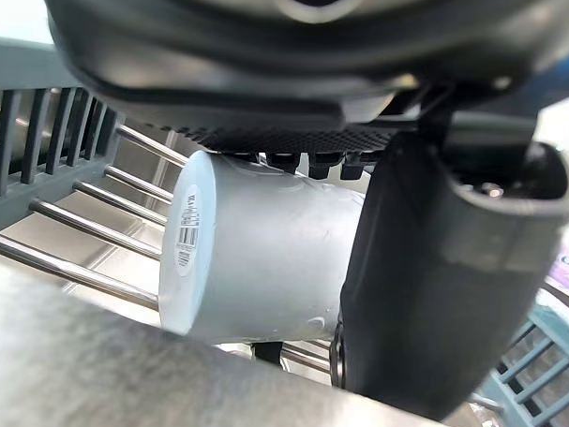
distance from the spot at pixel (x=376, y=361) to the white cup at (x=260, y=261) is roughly 3.7 centimeters
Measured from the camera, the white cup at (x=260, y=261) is 7.5 centimeters away.
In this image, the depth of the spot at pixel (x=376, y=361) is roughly 6.0 centimeters.
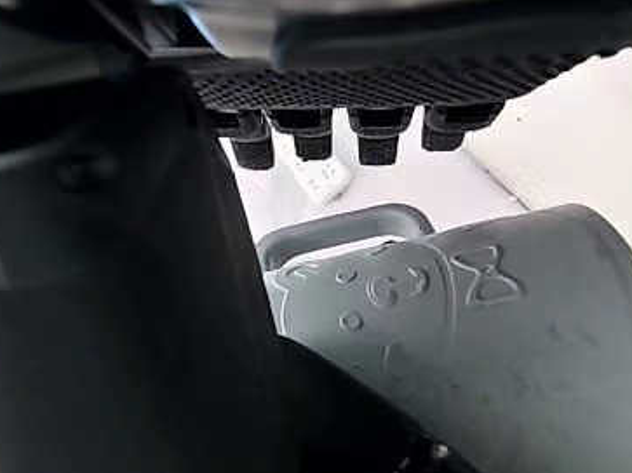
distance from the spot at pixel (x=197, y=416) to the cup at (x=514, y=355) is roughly 6.6 centimeters
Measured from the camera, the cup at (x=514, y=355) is 9.8 centimeters away.
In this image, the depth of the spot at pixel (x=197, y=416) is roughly 5.4 centimeters.
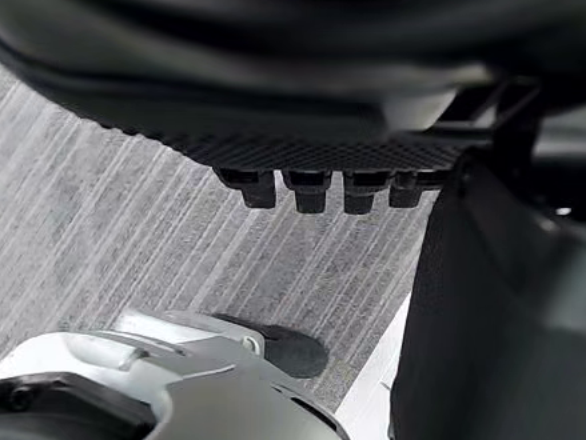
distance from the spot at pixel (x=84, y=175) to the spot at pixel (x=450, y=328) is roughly 64.1 centimeters
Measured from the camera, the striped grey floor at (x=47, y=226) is 60.2 centimeters away.
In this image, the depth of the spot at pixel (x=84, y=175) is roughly 60.9 centimeters.
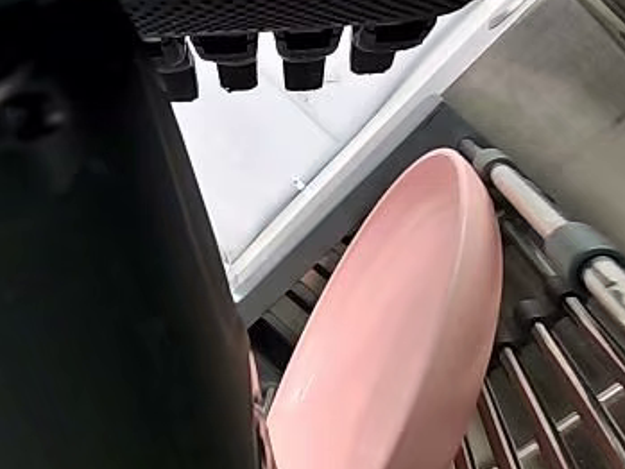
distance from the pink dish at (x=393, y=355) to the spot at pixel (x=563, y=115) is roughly 15.6 centimeters
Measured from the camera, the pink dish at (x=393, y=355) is 24.6 centimeters away.
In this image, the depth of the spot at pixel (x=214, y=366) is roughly 6.6 centimeters.
